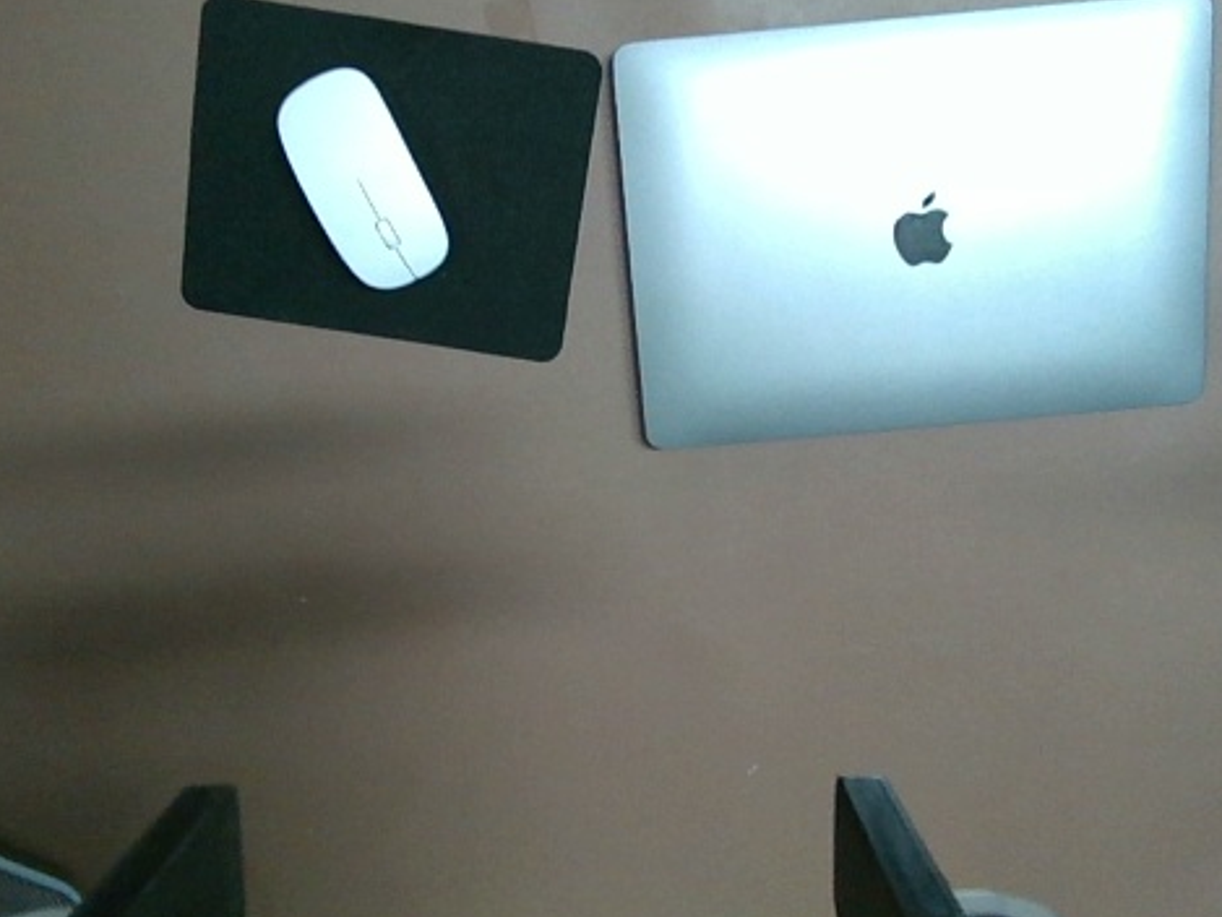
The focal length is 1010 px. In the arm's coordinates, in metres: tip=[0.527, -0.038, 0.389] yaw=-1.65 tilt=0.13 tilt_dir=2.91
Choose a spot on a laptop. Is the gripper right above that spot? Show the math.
Laptop: pixel (908, 222)
Where the gripper would land: (601, 382)
Gap right in the picture ≈ 0.160 m
Gap up in the picture ≈ 0.082 m
Picture right, in the arm's axes = (cos(yaw), sin(yaw)) = (cos(-1.65), sin(-1.65)) = (-0.079, -0.997)
Picture up, in the arm's axes = (-sin(yaw), cos(yaw)) = (0.997, -0.079)
Move = gap right × picture right + gap up × picture up = 0.160 × (-0.079, -0.997) + 0.082 × (0.997, -0.079) = (0.069, -0.166) m
New position = tip + move = (0.527, -0.038) + (0.069, -0.166) = (0.596, -0.204) m
Length of the move = √(0.069² + (-0.166)²) = 0.180 m
Lined up (within 0.02 m)? 0.180 ≥ 0.02, so no
